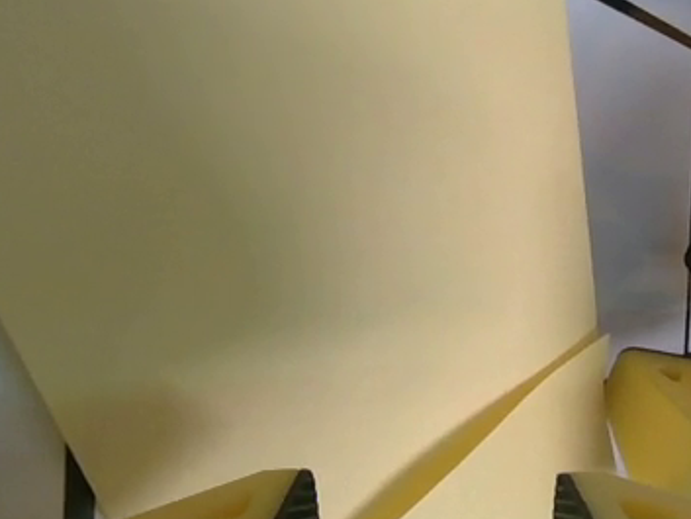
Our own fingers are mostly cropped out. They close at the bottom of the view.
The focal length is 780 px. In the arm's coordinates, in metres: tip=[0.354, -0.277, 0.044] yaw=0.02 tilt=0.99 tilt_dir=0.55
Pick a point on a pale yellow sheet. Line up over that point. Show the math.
Pale yellow sheet: pixel (253, 141)
Spot straight below the gripper: (288, 462)
Gap right in the image ≈ -0.010 m
Gap up in the image ≈ 0.044 m
Image right, in the arm's axes = (cos(yaw), sin(yaw)) = (cos(0.02), sin(0.02)) = (1.000, 0.020)
Image up, in the arm's axes = (-sin(yaw), cos(yaw)) = (-0.020, 1.000)
Move = gap right · image right + gap up · image up = -0.010 · (1.000, 0.020) + 0.044 · (-0.020, 1.000) = (-0.011, 0.044) m
New position = tip + move = (0.354, -0.277) + (-0.011, 0.044) = (0.343, -0.233) m
Distance to move = √((-0.011)² + 0.044²) = 0.045 m
Already lined up (within 0.02 m)? 0.045 ≥ 0.02, so no
